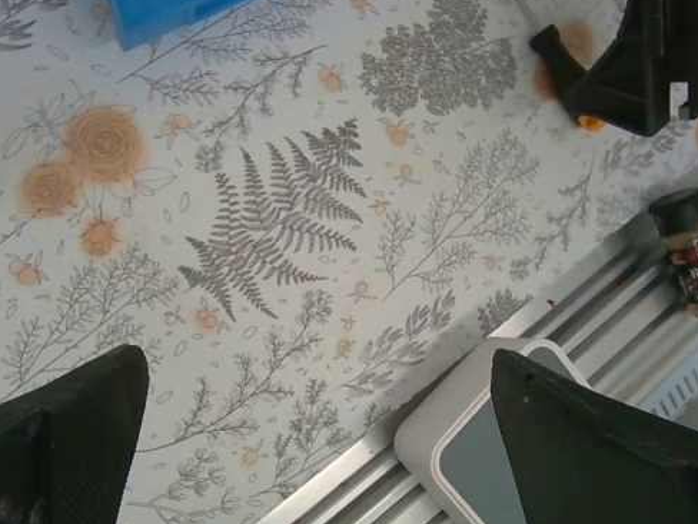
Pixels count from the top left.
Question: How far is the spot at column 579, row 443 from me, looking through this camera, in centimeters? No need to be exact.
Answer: Around 10 cm.

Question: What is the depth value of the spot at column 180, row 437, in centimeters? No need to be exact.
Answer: The spot at column 180, row 437 sits about 34 cm away.

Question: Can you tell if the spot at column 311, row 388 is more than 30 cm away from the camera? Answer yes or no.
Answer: yes

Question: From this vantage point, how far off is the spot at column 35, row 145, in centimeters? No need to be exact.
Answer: Somewhere near 32 cm.

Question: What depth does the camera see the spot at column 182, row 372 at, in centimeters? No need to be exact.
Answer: Somewhere near 34 cm.

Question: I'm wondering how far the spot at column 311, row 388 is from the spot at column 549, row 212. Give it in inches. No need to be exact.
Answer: Best guess: 9 in.

